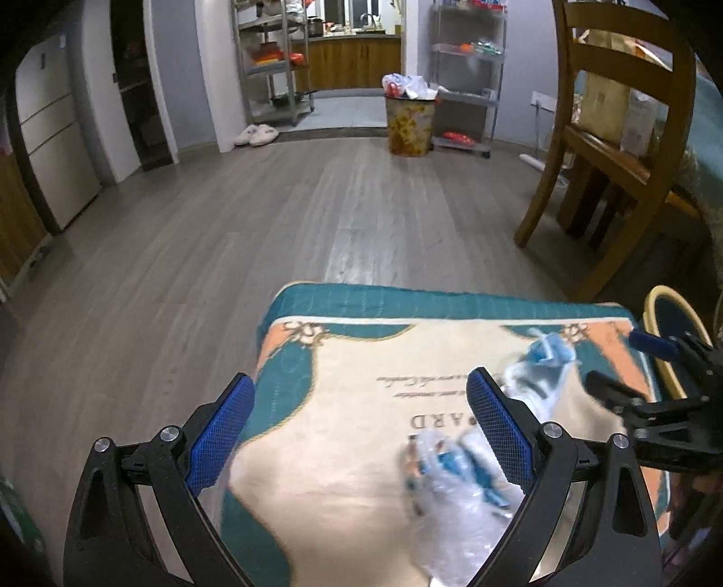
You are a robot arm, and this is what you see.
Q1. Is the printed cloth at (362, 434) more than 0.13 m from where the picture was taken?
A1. Yep

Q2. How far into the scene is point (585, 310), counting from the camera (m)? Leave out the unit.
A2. 0.292

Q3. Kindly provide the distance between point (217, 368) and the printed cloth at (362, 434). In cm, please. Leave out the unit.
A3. 42.0

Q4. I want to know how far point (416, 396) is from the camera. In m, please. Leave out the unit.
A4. 0.242

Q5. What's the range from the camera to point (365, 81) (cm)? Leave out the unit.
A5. 241.8

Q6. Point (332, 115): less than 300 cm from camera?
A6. Yep

